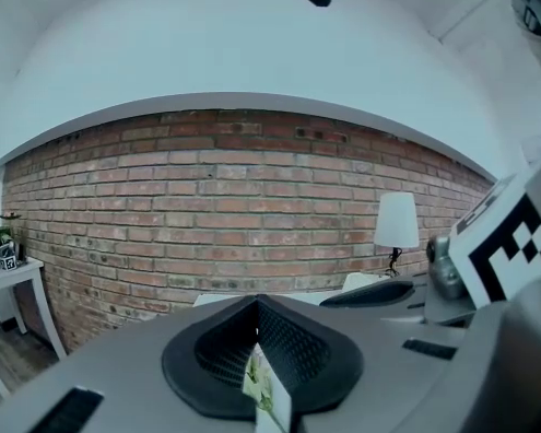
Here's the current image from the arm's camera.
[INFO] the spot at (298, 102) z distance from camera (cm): 48
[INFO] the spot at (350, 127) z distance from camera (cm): 64
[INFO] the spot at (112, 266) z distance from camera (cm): 49
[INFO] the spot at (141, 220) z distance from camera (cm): 52
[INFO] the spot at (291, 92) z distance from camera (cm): 45
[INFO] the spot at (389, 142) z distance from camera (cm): 67
